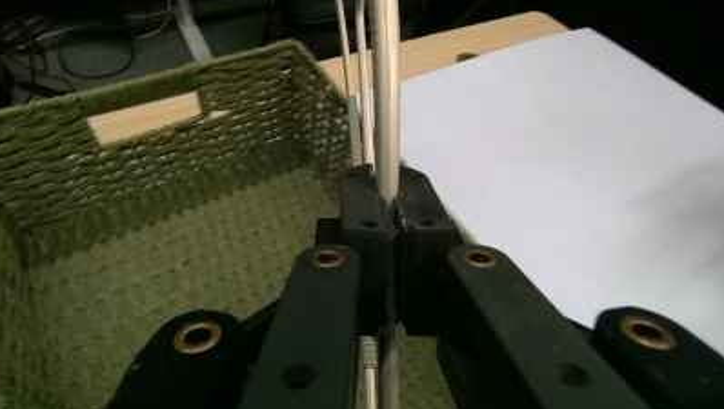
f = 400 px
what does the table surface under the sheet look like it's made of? Light wood or wood-effect board.
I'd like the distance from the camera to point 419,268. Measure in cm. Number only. 8.6
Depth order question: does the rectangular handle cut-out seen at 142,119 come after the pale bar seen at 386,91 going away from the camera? Yes.
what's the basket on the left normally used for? It's normally used for storing or carrying small items.
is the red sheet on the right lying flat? The sheet is white, not red, and it looks flat.
